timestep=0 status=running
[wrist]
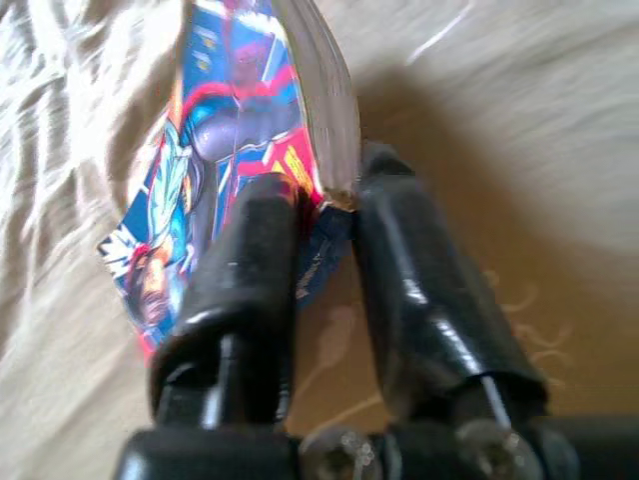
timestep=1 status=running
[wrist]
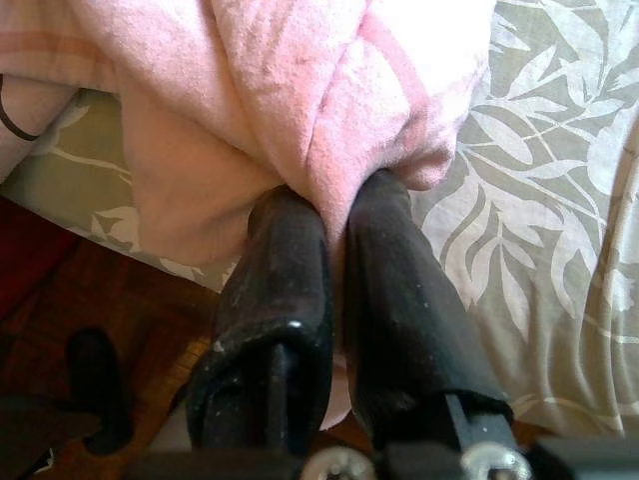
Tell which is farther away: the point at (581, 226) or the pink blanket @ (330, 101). point at (581, 226)
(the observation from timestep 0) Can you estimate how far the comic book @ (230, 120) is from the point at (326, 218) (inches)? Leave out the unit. 4.4
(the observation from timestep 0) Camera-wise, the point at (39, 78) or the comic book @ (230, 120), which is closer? comic book @ (230, 120)
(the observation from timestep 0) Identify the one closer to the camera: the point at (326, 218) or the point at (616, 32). point at (326, 218)
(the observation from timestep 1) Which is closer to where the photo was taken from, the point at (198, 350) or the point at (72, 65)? point at (72, 65)
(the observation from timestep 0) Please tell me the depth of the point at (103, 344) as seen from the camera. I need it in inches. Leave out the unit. 9.9
